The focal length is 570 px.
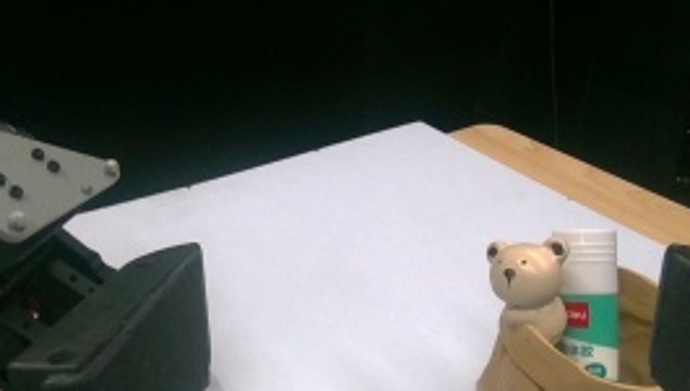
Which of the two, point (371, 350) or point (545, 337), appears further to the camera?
point (371, 350)

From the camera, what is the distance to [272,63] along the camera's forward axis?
119.5 centimetres

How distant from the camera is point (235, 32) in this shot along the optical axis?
113.0cm

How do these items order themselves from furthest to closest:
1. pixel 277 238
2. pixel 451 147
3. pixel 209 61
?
pixel 209 61
pixel 451 147
pixel 277 238

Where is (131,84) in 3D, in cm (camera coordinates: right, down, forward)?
(-38.5, -19.9, 105.6)

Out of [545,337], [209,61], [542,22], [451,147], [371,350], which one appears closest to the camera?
[545,337]

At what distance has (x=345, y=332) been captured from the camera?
325 mm

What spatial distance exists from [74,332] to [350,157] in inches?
18.31

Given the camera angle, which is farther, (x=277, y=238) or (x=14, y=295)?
(x=277, y=238)

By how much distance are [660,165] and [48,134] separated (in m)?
1.402

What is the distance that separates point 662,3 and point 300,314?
4.321ft

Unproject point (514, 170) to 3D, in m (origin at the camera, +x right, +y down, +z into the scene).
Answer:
(0.150, -0.021, 0.497)

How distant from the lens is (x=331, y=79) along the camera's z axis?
128.2 centimetres

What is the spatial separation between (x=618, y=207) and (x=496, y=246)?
0.301m

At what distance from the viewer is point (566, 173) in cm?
53.1

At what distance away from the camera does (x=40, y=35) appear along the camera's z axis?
3.119ft

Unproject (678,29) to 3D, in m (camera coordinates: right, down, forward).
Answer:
(0.773, -0.383, 1.302)

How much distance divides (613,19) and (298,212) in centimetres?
119.8

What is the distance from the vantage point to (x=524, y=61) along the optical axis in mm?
1421

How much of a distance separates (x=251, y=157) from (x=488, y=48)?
649mm

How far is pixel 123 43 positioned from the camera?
1.025m

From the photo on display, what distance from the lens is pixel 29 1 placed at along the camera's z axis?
3.046ft

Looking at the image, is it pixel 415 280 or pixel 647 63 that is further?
pixel 647 63
